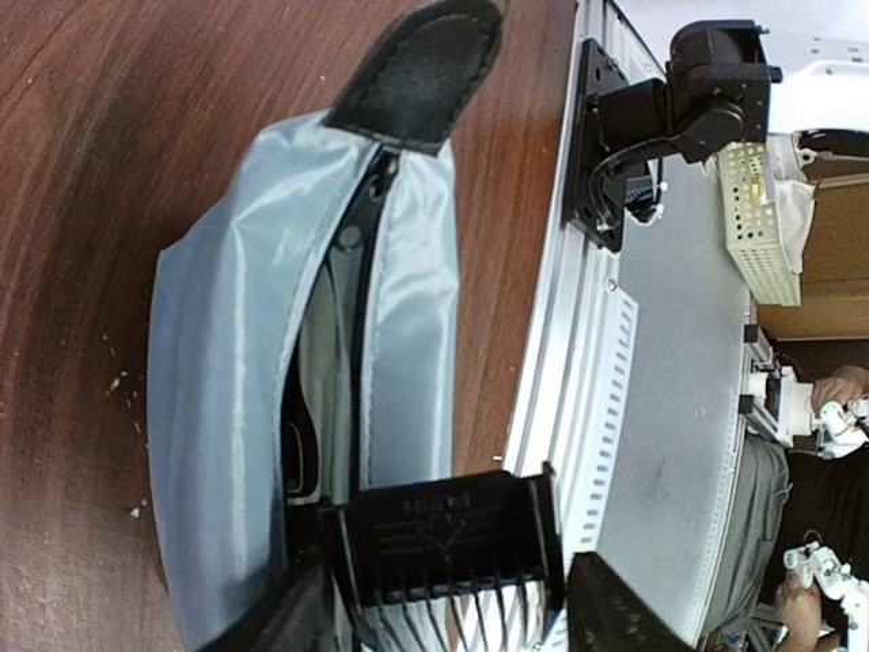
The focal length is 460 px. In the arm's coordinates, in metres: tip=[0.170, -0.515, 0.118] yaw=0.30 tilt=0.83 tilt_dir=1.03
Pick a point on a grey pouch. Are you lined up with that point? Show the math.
Grey pouch: pixel (303, 349)
Spot straight below the gripper: (451, 576)
Offset right in the image ≈ -0.023 m
Offset up in the image ≈ 0.051 m
Image right, in the arm's axes = (cos(yaw), sin(yaw)) = (cos(0.30), sin(0.30)) = (0.955, 0.296)
Image up, in the arm's axes = (-sin(yaw), cos(yaw)) = (-0.296, 0.955)
Move = offset right × image right + offset up × image up = -0.023 × (0.955, 0.296) + 0.051 × (-0.296, 0.955) = (-0.037, 0.042) m
Target = tip + move = (0.170, -0.515) + (-0.037, 0.042) = (0.133, -0.473) m
Distance to move = √((-0.037)² + 0.042²) = 0.056 m
Lined up (within 0.02 m)? 0.056 ≥ 0.02, so no
